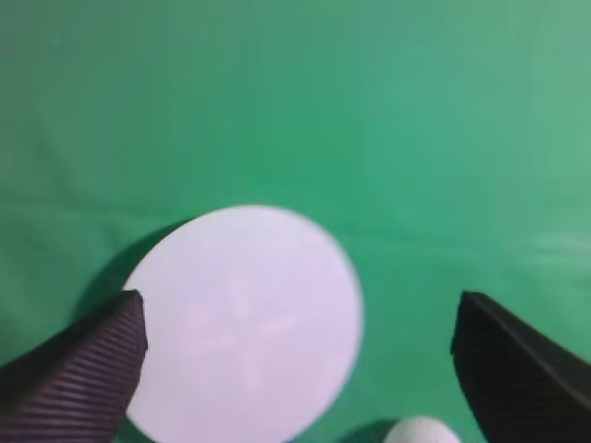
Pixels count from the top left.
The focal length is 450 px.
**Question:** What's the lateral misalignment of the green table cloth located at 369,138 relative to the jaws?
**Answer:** 3.5 centimeters to the right.

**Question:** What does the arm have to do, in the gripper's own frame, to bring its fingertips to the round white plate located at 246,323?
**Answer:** 2.7 centimeters to the left; 5.9 centimeters down; 8.4 centimeters forward.

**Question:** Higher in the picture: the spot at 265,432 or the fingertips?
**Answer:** The fingertips.

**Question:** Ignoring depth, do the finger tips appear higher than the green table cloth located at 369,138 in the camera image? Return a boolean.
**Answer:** False.

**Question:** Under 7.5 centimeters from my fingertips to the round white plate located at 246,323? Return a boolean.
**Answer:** False

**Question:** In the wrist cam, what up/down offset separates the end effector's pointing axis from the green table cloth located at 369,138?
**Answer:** 2.1 centimeters up.

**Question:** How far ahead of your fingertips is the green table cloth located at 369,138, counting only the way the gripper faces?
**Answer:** 13.0 centimeters.

